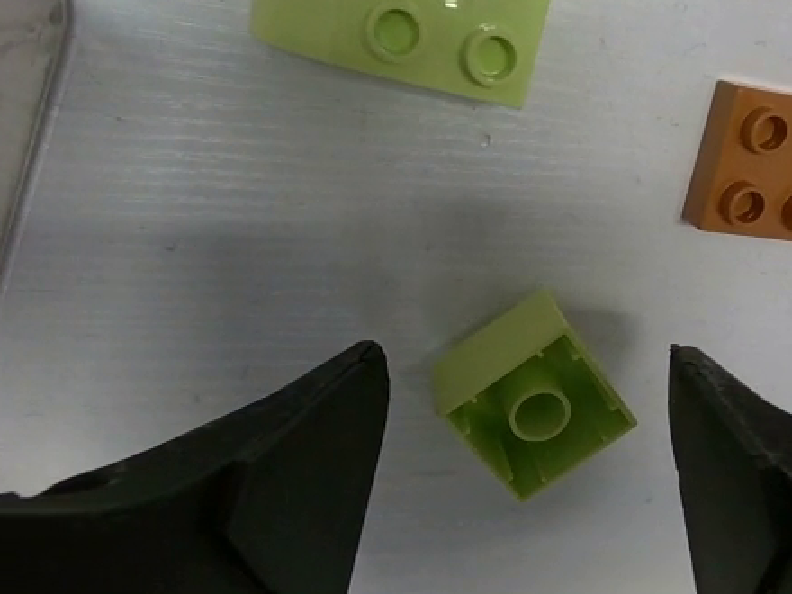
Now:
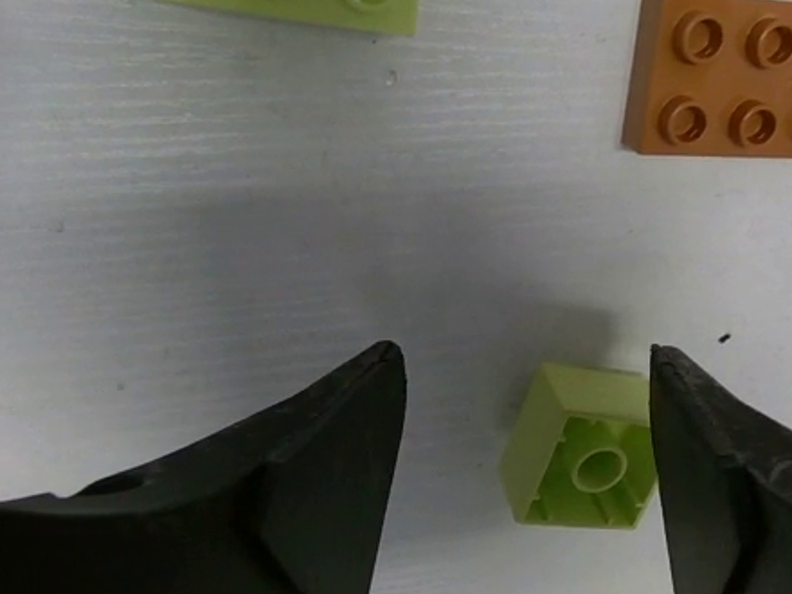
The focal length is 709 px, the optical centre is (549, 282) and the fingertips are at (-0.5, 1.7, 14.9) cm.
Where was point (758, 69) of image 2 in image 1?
out of view
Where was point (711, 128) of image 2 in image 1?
[767, 212]
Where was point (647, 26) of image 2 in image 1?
[717, 116]
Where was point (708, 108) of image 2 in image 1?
[766, 194]
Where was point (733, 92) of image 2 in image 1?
[790, 182]
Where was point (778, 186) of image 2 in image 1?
out of view
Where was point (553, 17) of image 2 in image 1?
[635, 100]
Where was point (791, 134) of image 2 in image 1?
out of view
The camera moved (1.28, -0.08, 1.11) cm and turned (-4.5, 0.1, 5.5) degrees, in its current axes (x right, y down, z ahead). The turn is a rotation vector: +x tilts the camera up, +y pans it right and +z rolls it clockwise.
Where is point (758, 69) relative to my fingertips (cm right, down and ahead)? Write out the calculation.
Same point in image 1: out of view, so can't triangulate
Depth by eye ≈ 14.0 cm
Right of the camera = (x − centre x) × depth ÷ focal length = (758 − 549) × 14.0 ÷ 709 = 4.1 cm
Down from the camera = (y − centre y) × depth ÷ focal length = (69 − 282) × 14.0 ÷ 709 = -4.2 cm
From the fingertips = (right, down, depth) − fingertips = (4.1, -4.2, 14.0) − (-0.5, 1.7, 14.9) = (4.6, -5.9, -0.9) cm
Between the fingers? no
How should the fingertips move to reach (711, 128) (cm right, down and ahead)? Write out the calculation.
Same point in image 1: (767, 212)
Lens distortion: small
Corrected for the turn = (767, 212) rotated by (4.5, -0.1, -5.5) degrees = (758, 134)
Shift in x = 758 − 711 = 47 px
Pixels from centre = 758 − 549 = 209 px
Depth = (focal length × move right − pixels from centre × move ahead) ÷ shift = (709 × 1.28 − 209 × 1.11) ÷ 47 = (907.52 − 231.99) ÷ 47 = 675.53 ÷ 47 = 14.4 cm
Right of the camera = (x − centre x) × depth ÷ focal length = (711 − 549) × 14.4 ÷ 709 = 3.3 cm
Down from the camera = (y − centre y) × depth ÷ focal length = (128 − 282) × 14.4 ÷ 709 = -3.1 cm
From the fingertips = (right, down, depth) − fingertips = (3.3, -3.1, 14.4) − (-0.5, 1.7, 14.9) = (3.8, -4.8, -0.5) cm
Between the fingers? no
